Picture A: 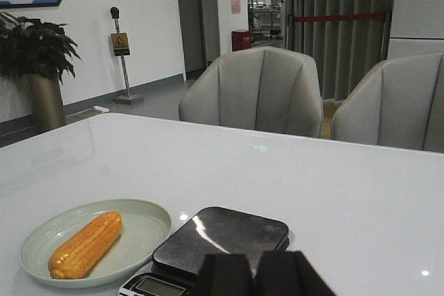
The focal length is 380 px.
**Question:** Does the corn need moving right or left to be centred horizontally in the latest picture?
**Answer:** right

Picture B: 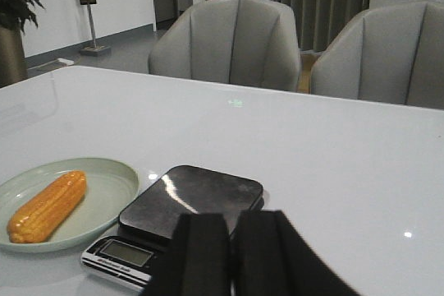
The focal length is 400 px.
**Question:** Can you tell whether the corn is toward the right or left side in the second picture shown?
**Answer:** left

